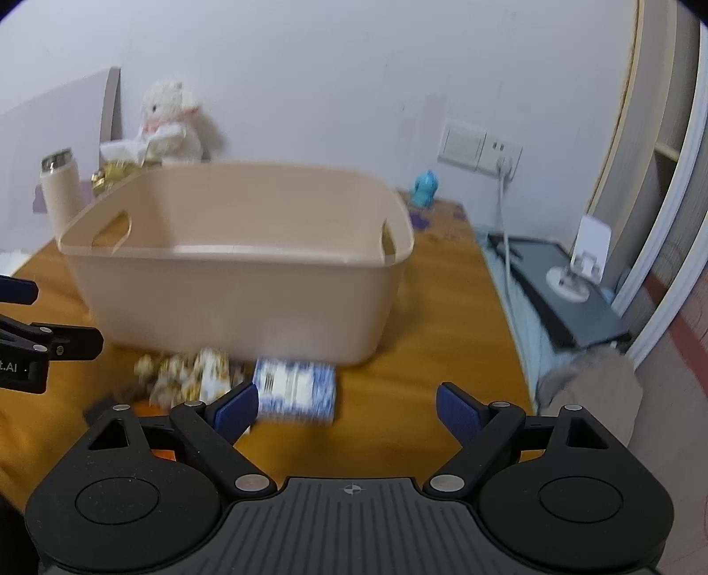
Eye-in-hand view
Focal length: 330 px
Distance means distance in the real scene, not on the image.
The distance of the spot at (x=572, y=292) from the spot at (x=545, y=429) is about 56.8cm.
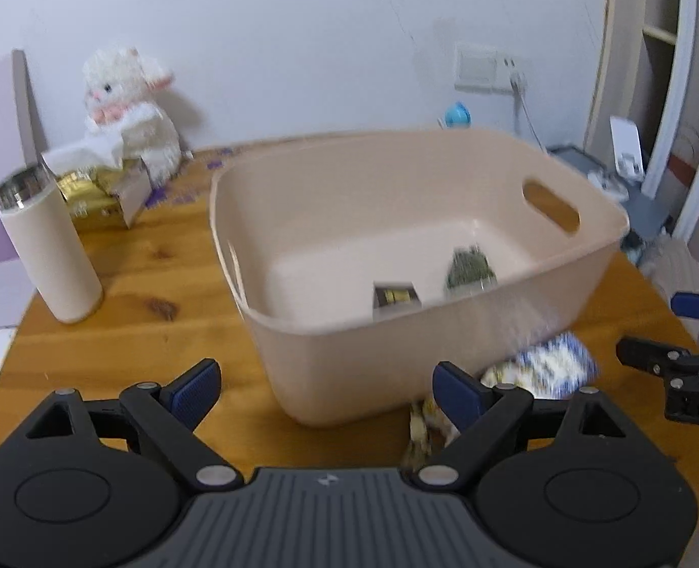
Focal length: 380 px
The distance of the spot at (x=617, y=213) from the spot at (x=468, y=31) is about 50.6cm.
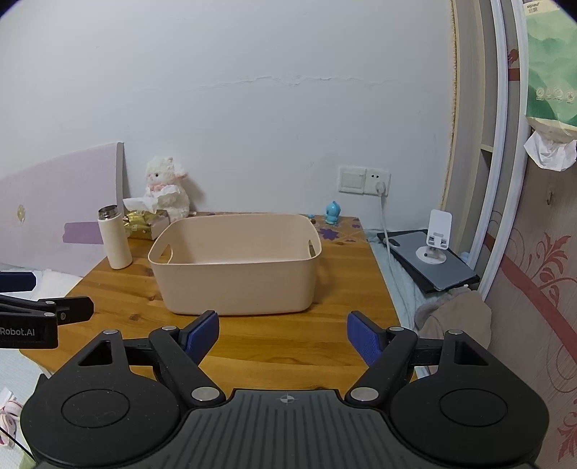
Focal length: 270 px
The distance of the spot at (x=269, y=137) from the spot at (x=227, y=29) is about 40.3cm.
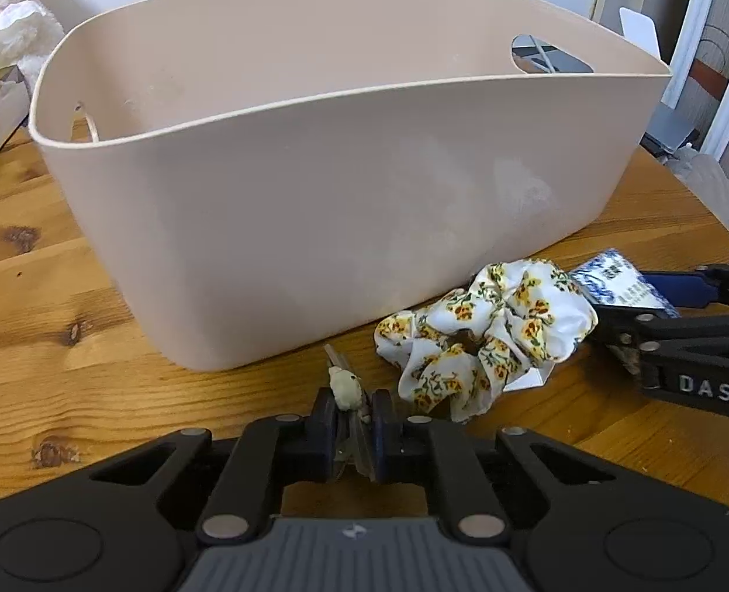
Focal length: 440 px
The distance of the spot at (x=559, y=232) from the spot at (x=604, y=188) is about 3.7cm.
